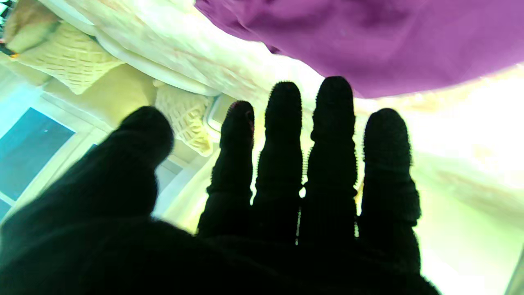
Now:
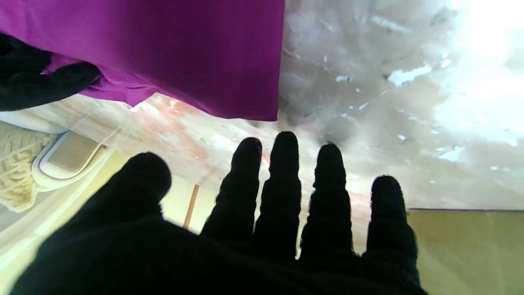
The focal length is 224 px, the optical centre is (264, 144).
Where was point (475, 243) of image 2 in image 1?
out of view
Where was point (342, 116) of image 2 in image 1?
out of view
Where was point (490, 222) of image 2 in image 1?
out of view
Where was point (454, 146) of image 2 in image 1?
out of view
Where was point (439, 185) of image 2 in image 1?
out of view
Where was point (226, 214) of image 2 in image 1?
on the gripper
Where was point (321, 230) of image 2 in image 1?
on the gripper
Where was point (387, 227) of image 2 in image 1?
on the gripper
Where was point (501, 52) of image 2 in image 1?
out of view
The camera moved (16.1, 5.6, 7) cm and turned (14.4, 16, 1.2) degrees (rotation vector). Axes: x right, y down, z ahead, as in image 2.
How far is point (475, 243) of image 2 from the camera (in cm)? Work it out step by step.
Same point in image 1: out of view, so can't triangulate
Depth ≈ 14.0 cm
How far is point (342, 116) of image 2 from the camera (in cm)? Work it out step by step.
Same point in image 1: out of view, so can't triangulate
Depth ≈ 13.2 cm
